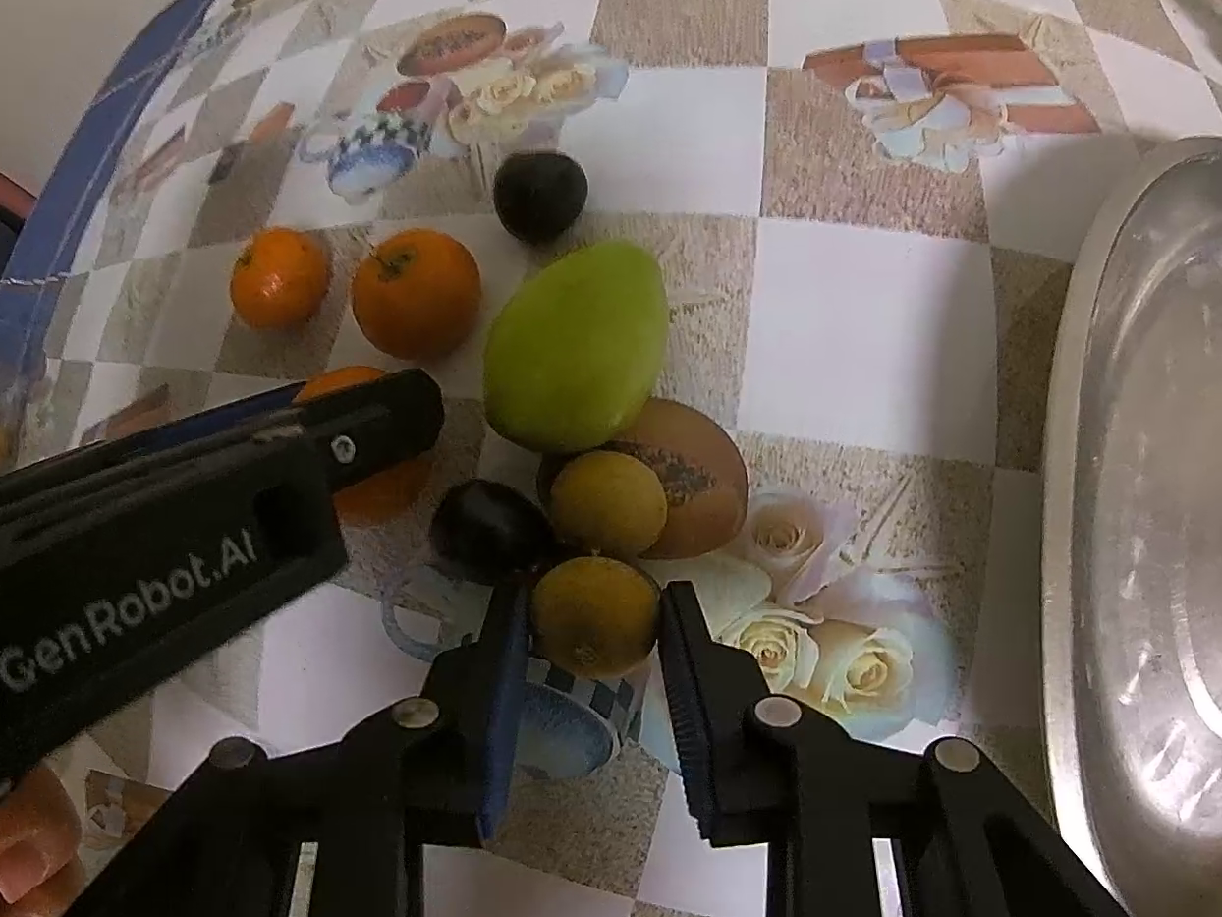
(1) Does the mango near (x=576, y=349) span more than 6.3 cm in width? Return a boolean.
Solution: False
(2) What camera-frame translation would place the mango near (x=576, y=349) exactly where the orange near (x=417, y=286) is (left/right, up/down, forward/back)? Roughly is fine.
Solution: 4 cm to the left; 2 cm up; 2 cm forward.
